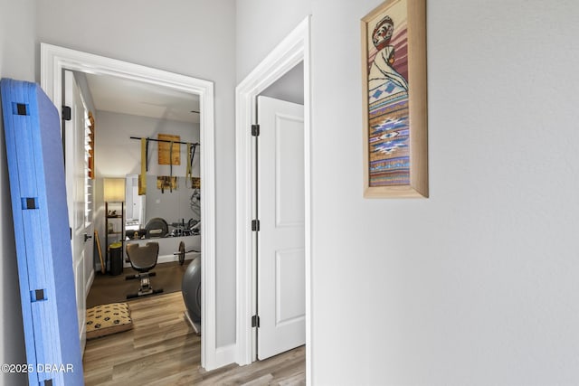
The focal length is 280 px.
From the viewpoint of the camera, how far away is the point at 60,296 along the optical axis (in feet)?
4.19

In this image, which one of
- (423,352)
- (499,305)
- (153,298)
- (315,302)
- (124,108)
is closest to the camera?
(499,305)

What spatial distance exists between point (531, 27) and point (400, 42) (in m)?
0.35

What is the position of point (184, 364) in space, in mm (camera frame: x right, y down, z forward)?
(-835, 1361, 2195)

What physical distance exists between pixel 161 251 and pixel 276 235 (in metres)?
4.08

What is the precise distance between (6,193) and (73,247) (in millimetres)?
794

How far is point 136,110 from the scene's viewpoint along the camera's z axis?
502 cm

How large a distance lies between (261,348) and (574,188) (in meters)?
2.27

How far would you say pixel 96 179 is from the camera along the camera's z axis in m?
4.92

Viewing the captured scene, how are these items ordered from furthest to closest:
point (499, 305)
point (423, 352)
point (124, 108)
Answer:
1. point (124, 108)
2. point (423, 352)
3. point (499, 305)

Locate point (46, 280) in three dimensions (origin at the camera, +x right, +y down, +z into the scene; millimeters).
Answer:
(-1030, 372, 1176)

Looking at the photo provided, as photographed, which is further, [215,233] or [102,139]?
[102,139]

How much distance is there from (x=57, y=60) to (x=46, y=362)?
5.31 feet

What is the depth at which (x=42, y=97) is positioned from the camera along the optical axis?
1254 millimetres

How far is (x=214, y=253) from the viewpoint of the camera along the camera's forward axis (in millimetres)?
2164

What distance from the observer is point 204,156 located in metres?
2.15

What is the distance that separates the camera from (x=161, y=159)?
5551mm

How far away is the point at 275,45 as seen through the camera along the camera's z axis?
67.4 inches

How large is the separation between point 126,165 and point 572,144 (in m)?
6.03

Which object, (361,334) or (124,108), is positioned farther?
(124,108)

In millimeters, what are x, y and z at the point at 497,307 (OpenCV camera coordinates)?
(498, 276, 666)

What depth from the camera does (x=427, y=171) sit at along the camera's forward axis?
2.69 feet

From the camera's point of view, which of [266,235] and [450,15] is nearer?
[450,15]
